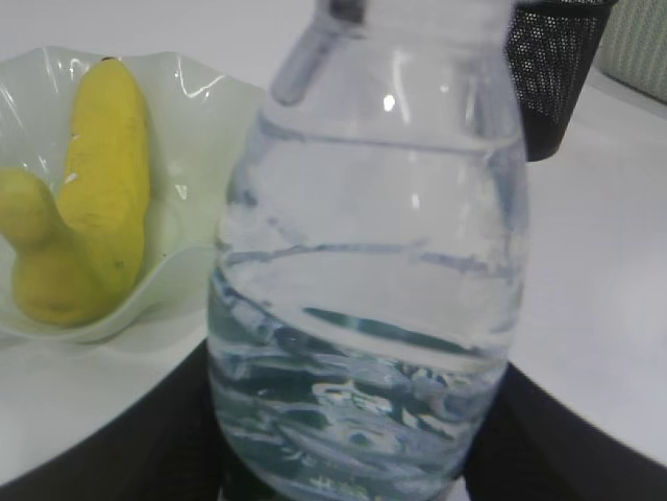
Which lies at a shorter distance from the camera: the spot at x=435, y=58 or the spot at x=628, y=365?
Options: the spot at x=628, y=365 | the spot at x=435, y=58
the spot at x=628, y=365

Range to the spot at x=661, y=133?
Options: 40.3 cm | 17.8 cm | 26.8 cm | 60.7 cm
40.3 cm

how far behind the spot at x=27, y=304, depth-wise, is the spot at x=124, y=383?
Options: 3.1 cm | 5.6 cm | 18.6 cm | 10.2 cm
3.1 cm

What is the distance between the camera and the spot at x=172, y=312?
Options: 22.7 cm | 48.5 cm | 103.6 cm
22.7 cm

